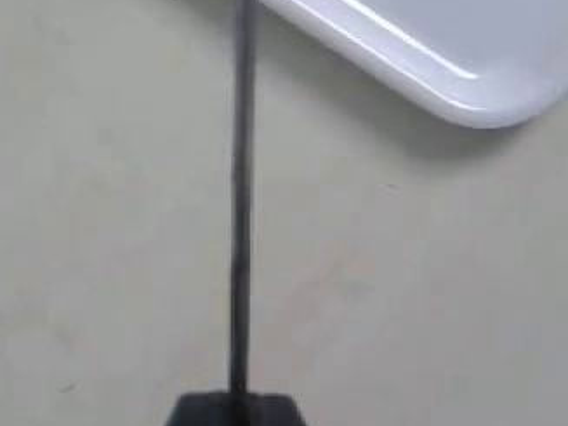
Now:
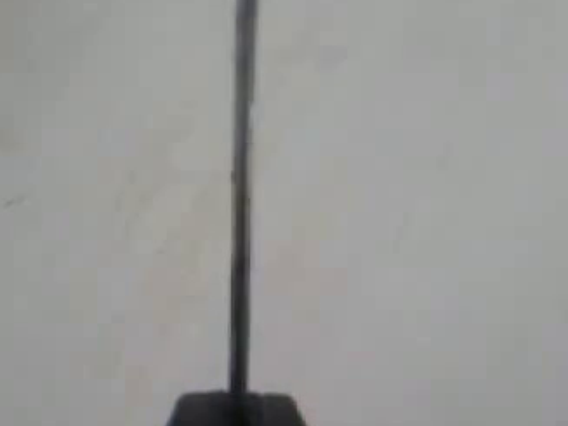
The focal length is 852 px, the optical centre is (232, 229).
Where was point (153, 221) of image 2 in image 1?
hidden
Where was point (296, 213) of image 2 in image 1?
[322, 420]
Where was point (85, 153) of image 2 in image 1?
[141, 346]
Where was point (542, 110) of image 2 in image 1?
out of view
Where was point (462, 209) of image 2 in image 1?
out of view
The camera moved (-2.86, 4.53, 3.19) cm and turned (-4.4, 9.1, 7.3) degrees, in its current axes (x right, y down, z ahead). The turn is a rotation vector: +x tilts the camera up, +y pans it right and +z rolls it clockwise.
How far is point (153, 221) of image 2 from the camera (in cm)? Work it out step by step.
In image 1: hidden, so can't triangulate
Estimated depth ~ 25.2 cm
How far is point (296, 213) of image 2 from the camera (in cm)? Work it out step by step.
In image 1: (322, 420)
Lens distortion: small
Corrected for the turn = (322, 420) rotated by (4.4, -9.1, -7.3) degrees = (205, 347)
Disparity in y = 347 - 213 = 134 px
Pixels from centre = 347 - 229 = 118 px
Depth = (focal length * move down - pixels from centre * move ahead) / disparity = (852 * 4.53 - 118 * 3.19) / 134 = (3859.56 - 376.42) / 134 = 3483.14 / 134 = 26.0 cm
